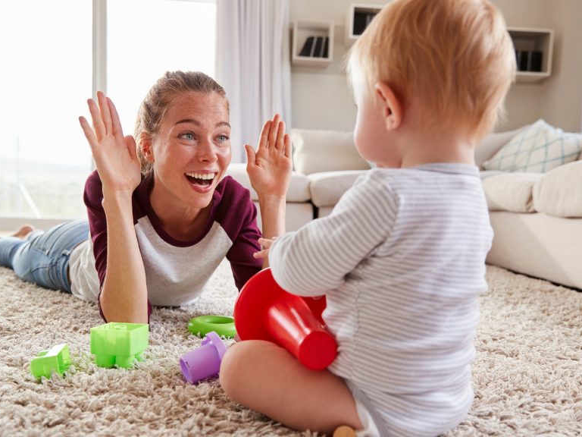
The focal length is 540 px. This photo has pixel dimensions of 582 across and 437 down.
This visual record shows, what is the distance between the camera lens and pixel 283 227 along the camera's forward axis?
4.79ft

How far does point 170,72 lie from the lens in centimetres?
135

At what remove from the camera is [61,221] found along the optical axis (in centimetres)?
422

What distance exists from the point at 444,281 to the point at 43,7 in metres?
4.56

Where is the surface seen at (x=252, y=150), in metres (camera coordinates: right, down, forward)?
(-0.10, -0.17, 1.38)

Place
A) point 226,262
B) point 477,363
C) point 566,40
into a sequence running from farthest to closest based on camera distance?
point 566,40 > point 226,262 > point 477,363

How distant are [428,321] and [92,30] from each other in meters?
4.41

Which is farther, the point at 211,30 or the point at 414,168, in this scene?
the point at 211,30

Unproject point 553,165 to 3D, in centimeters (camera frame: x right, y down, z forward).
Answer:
(158, -32, 330)

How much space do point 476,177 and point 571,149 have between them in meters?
2.91

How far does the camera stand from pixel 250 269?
1454 mm

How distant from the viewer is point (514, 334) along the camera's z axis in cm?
142

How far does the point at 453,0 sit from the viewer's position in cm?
72

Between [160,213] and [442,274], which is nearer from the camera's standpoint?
[442,274]

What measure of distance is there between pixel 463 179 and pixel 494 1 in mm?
4638

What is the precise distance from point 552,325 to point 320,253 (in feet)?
3.62

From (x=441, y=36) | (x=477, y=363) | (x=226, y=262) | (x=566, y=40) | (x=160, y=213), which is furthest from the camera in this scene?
(x=566, y=40)

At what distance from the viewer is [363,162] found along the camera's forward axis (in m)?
4.01

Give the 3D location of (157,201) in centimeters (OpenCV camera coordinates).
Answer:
(-35, -4, 140)

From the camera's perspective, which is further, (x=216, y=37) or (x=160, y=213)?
(x=216, y=37)

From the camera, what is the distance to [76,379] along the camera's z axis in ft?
3.15

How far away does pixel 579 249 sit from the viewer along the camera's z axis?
6.88 feet

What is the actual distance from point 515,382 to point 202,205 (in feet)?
2.55
